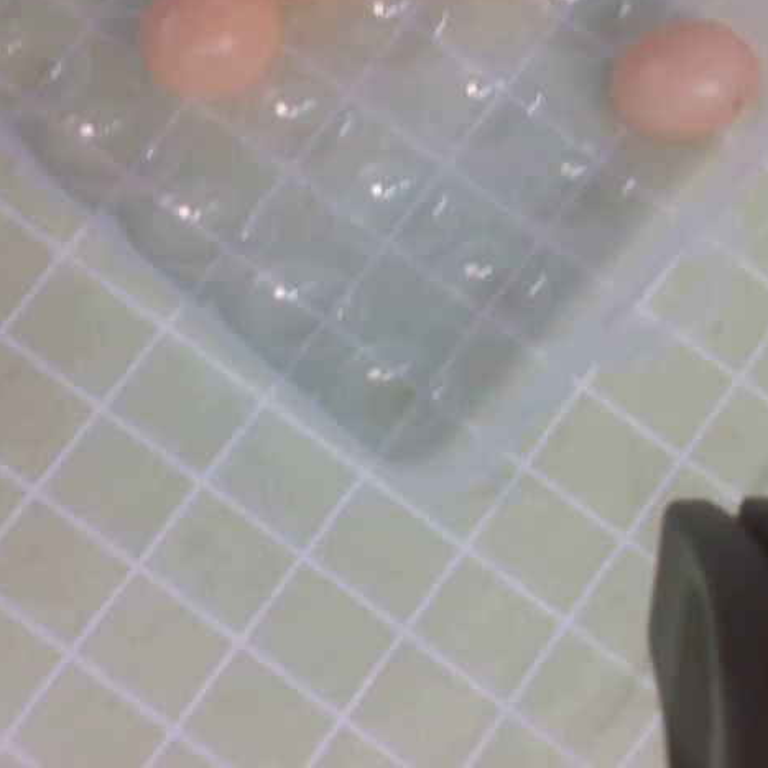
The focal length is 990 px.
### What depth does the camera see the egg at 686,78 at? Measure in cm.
35.9 cm

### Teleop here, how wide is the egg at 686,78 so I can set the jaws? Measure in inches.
2.0 in

